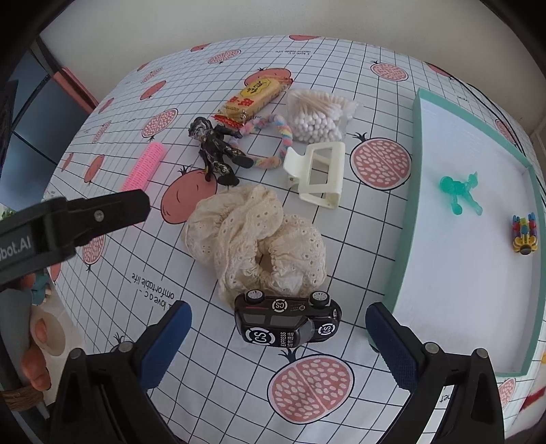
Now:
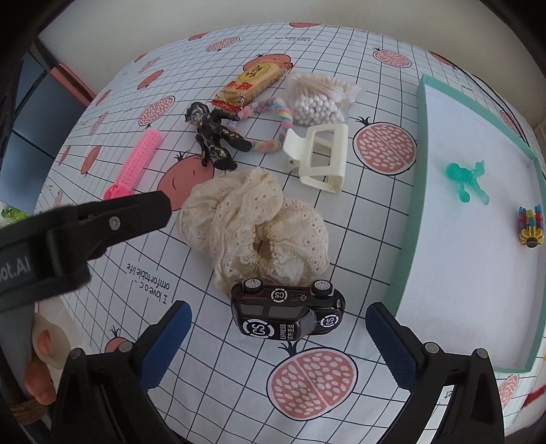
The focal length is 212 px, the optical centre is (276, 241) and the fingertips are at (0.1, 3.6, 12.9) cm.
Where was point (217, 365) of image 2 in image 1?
[220, 371]
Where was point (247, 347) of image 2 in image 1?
[249, 354]
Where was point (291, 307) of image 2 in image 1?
[291, 317]
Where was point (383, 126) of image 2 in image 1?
[379, 142]
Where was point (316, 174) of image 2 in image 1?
[315, 191]
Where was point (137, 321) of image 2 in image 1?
[141, 329]
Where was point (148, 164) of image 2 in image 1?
[152, 176]
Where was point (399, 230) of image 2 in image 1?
[393, 243]
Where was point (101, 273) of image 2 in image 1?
[105, 281]
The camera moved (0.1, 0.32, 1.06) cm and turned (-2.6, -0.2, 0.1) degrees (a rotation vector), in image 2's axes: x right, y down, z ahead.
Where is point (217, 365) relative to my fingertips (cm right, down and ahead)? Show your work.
In image 1: (220, 371)
Lens distortion: too large to triangulate
Depth by eye ≈ 16.3 cm
Right of the camera ≈ -5.3 cm
Down from the camera ≈ 11.3 cm
From the fingertips = (right, down, depth) - fingertips = (-5.3, 11.3, 16.3) - (0.1, 3.6, 12.9) = (-5.4, 7.7, 3.4) cm
If I closed now, would that point be between the fingertips? no
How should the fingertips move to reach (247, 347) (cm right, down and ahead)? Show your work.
In image 1: (249, 354)
Lens distortion: too large to triangulate
Depth by eye ≈ 16.1 cm
Right of the camera ≈ -2.4 cm
Down from the camera ≈ 8.9 cm
From the fingertips = (right, down, depth) - fingertips = (-2.4, 8.9, 16.1) - (0.1, 3.6, 12.9) = (-2.5, 5.3, 3.2) cm
If I closed now, would that point be between the fingertips? no
